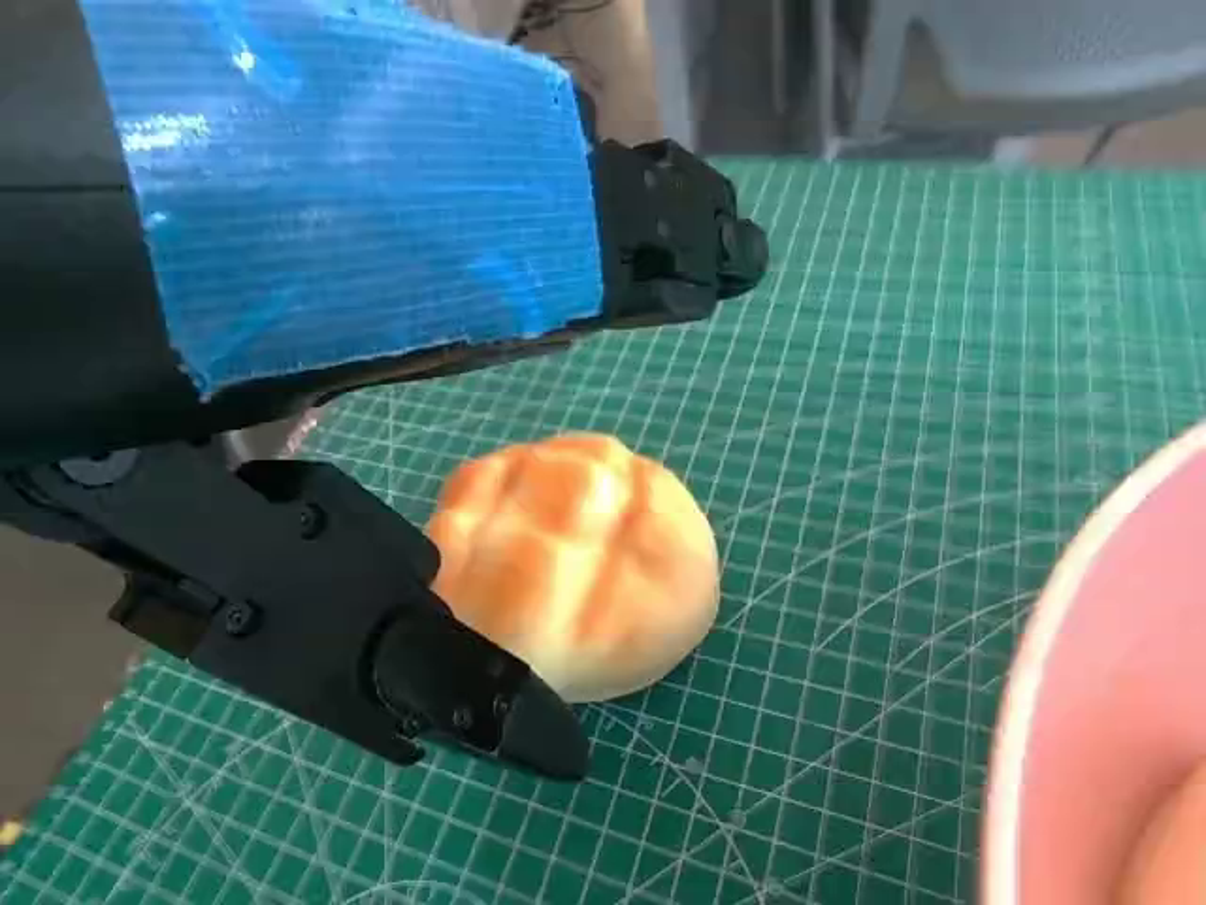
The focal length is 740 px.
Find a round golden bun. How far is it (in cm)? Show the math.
Location: (575, 547)
Opposite edges: (461, 468), (697, 644)
Span in pixels = sqrt((697 - 461)^2 + (644 - 468)^2) = 294 px
Physical span ≈ 7.3 cm
Distance from the camera = focal length * physical span / span in pixels = 740 * 7.3 / 294 = 18.4 cm
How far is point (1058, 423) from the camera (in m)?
0.227
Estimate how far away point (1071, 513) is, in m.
0.208
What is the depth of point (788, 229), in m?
0.312
